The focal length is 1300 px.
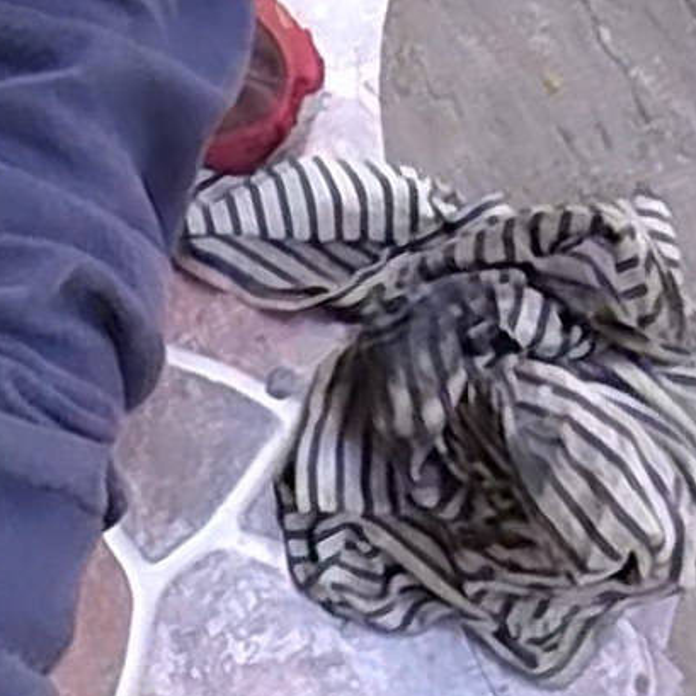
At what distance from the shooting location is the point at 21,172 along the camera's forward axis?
225 mm

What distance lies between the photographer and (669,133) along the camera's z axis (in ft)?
2.18

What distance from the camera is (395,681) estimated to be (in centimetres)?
54.3

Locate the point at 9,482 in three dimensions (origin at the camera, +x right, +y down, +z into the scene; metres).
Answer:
(-0.055, 0.022, 0.209)

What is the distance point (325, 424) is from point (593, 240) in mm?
132

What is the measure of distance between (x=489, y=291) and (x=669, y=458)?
9.1cm

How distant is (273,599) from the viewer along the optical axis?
544mm

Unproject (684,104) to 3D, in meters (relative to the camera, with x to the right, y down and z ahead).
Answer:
(0.166, -0.122, 0.673)

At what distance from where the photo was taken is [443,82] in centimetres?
65.1

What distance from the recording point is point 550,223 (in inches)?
20.98

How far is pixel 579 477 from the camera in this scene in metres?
0.47

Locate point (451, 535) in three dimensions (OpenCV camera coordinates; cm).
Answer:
(4.0, 7.4, 52.6)

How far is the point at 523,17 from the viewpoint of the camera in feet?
2.19

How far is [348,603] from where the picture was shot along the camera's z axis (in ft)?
1.77
